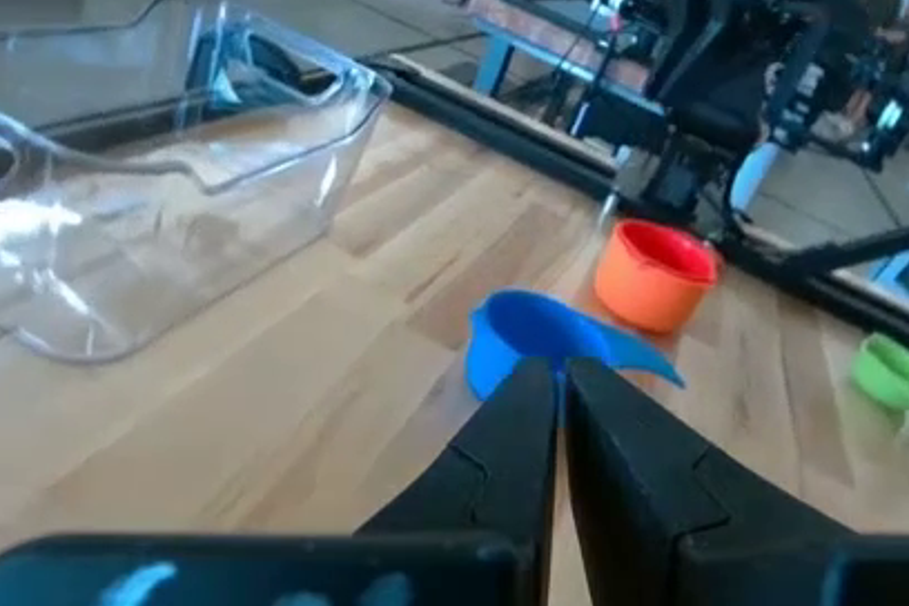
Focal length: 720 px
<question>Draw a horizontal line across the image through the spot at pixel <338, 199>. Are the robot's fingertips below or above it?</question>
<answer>The robot's fingertips appear below the spot at pixel <338, 199> in the image.</answer>
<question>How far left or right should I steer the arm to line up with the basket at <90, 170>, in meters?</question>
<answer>0.163 meters to the left.</answer>
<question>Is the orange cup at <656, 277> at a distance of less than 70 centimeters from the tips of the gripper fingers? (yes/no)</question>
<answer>yes</answer>
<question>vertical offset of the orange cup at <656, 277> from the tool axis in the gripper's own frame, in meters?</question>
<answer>Move the gripper 0.132 meters down.</answer>
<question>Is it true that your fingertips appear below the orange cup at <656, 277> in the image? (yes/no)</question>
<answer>Yes.</answer>
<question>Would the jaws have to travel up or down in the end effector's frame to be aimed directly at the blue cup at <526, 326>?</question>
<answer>It's down.</answer>
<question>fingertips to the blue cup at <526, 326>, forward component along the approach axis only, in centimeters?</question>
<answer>Roughly 29.2 centimeters ahead of the tips.</answer>
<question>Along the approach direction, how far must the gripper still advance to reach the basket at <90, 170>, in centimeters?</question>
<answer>Still 16.6 centimeters.</answer>
